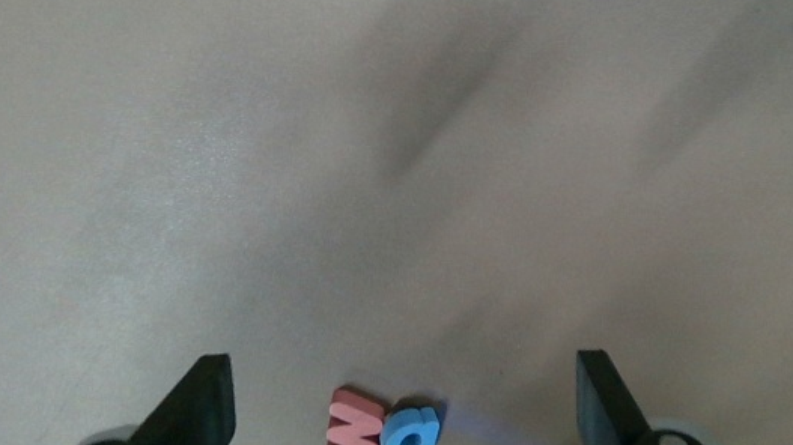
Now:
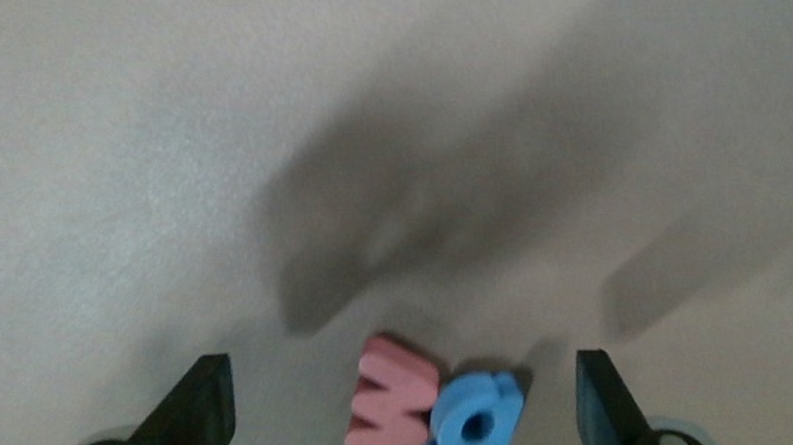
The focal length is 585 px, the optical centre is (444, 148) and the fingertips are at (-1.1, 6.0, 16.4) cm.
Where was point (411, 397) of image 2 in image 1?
[366, 427]
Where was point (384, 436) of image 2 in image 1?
out of view
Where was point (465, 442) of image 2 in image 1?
out of view
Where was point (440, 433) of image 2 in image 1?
out of view
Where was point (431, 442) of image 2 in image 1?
out of view
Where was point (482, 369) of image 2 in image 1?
[412, 405]
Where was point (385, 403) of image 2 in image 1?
[349, 432]
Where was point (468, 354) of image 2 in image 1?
[403, 394]
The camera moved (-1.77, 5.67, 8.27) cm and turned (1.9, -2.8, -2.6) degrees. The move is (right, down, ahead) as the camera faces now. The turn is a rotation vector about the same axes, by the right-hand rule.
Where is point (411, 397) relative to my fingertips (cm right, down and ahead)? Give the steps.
In image 1: (366, 427)
Lens distortion: small
Without the rotation = (366, 427) rotated by (-1.9, 2.8, 2.6) degrees = (381, 446)
Disparity in y = 446 - 397 = 49 px
Pixels from centre = 446 - 148 = 298 px
Depth = (focal length × move down - pixels from centre × move ahead) / disparity = (585 × 5.67 - 298 × 8.27) / 49 = (3316.95 - 2464.46) / 49 = 852.49 / 49 = 17.4 cm
Right of the camera = (x - centre x) × depth / focal length = (411 - 444) × 17.4 / 585 = -1.0 cm
Down from the camera = (y - centre y) × depth / focal length = (397 - 148) × 17.4 / 585 = 7.4 cm
From the fingertips = (right, down, depth) - fingertips = (-1.0, 7.4, 17.4) - (-1.1, 6.0, 16.4) = (0.1, 1.4, 1.0) cm
Would the fingertips close on that exact spot? maybe
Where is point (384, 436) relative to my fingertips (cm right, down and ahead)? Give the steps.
In image 1: out of view, so can't triangulate
Depth by eye ≈ 17.1 cm
Right of the camera = (x - centre x) × depth / focal length = (384 - 444) × 17.1 / 585 = -1.8 cm
Down from the camera = (y - centre y) × depth / focal length = (436 - 148) × 17.1 / 585 = 8.4 cm
From the fingertips = (right, down, depth) - fingertips = (-1.8, 8.4, 17.1) - (-1.1, 6.0, 16.4) = (-0.7, 2.4, 0.7) cm
Would the fingertips close on that exact spot? no
